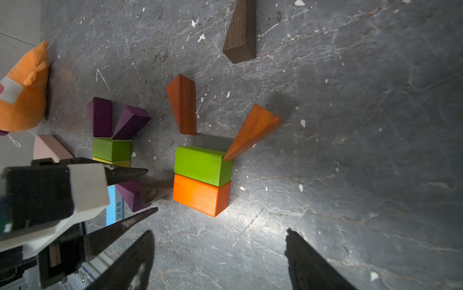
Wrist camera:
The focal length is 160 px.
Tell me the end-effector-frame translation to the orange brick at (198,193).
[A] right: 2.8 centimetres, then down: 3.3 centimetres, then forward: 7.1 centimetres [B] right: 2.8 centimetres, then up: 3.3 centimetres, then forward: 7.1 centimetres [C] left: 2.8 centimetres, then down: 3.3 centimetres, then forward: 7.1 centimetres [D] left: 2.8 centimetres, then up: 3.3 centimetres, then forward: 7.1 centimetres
[C]
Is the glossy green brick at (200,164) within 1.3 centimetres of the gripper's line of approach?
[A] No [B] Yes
[A]
